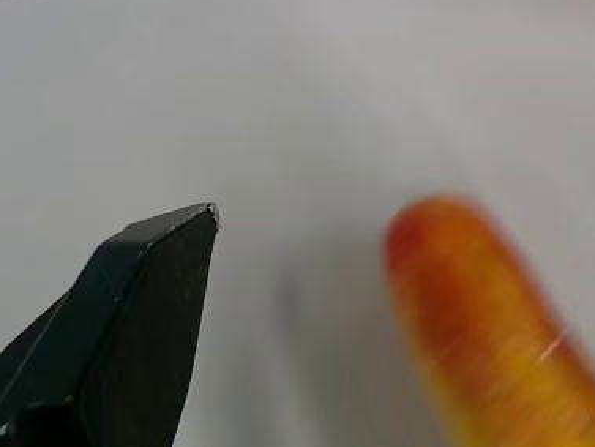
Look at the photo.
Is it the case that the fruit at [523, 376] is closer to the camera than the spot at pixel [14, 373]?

no

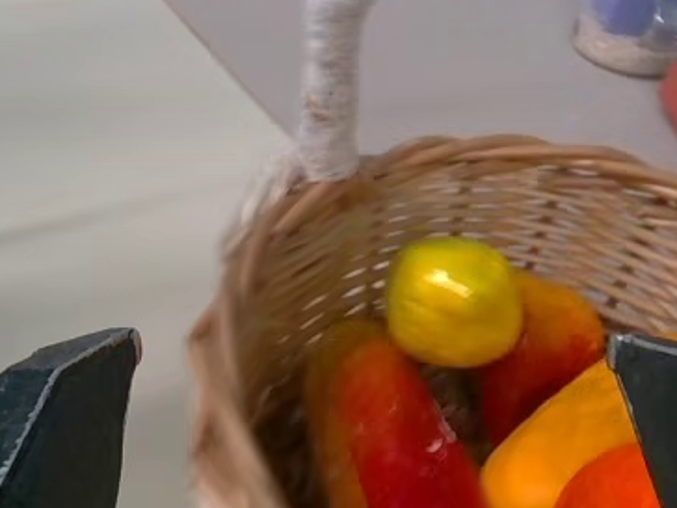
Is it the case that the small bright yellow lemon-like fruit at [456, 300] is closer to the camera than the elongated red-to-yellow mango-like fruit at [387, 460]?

no

